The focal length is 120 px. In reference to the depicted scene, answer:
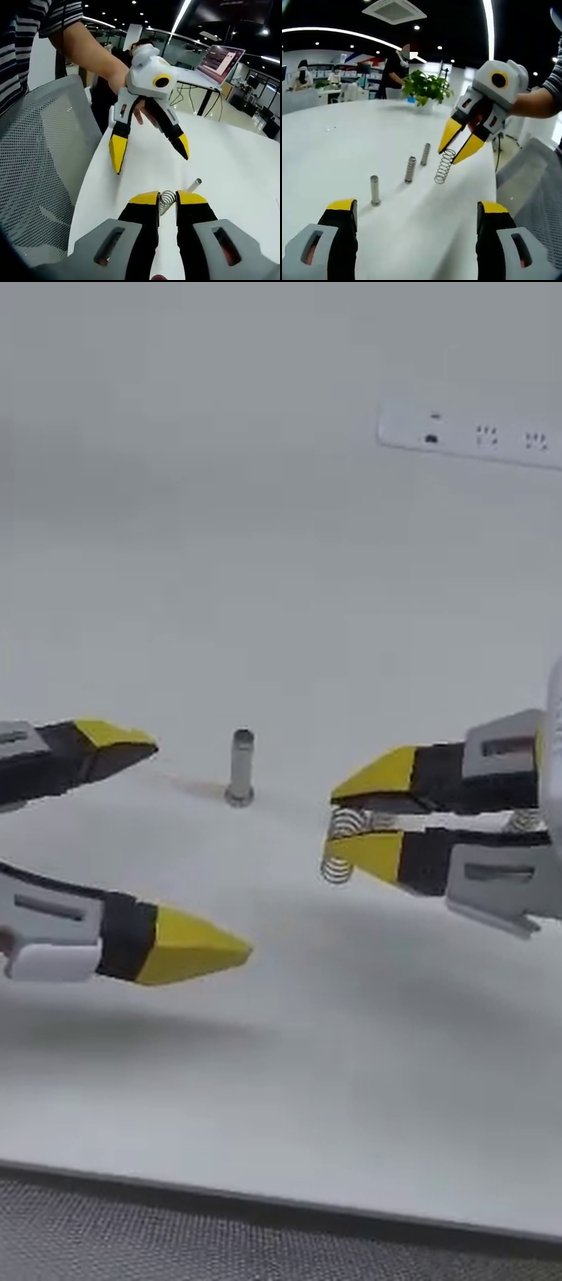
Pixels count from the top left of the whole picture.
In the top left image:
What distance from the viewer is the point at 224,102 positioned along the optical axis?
386.0 centimetres

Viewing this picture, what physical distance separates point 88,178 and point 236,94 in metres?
5.329

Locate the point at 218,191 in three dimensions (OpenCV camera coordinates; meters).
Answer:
(0.177, 0.125, 0.231)

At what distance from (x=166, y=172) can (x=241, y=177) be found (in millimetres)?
240

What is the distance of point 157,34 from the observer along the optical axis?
3.785m

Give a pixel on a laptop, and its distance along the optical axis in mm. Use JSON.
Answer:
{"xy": [220, 61], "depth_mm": 448}

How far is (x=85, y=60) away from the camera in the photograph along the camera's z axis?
0.201 meters

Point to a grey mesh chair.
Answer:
(30, 151)

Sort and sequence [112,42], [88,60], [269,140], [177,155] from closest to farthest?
[88,60] < [177,155] < [269,140] < [112,42]

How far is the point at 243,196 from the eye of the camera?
21.4 cm

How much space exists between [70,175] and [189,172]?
265 millimetres

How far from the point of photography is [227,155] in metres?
0.336

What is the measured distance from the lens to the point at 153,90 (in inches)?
7.55

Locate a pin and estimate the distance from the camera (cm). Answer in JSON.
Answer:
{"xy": [194, 185], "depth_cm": 19.2}

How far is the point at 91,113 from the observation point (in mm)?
298

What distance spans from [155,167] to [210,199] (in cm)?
14.7

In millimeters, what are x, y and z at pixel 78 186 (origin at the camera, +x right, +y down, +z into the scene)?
(-134, 96, 225)

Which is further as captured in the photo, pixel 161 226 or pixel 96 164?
pixel 96 164

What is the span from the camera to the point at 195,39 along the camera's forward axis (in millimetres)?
3569
